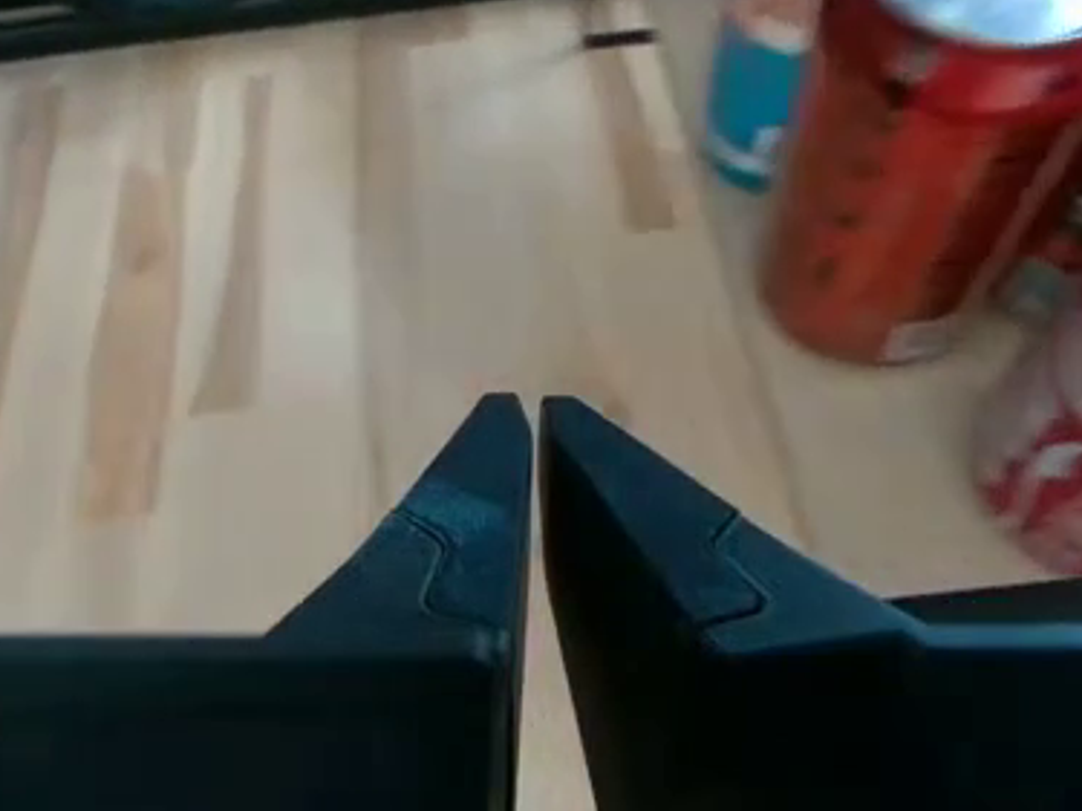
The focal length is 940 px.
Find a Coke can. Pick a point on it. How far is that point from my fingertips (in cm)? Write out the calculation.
Where the fingertips would meet: pixel (549, 438), depth ≈ 10.9 cm
Coke can: pixel (988, 1), depth ≈ 18.9 cm
Ahead = object depth - fingertip depth = 18.9 - 10.9 = 8.0 cm
Right of the fingertips ≈ 9.7 cm
Down from the fingertips ≈ -7.5 cm
Straight-line distance = √(ahead² + right² + down²) = √(8.0² + 9.7² + (-7.5)²) = 14.6 cm
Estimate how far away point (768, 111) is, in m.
0.286
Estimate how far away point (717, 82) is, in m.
0.298
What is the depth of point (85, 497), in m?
0.436
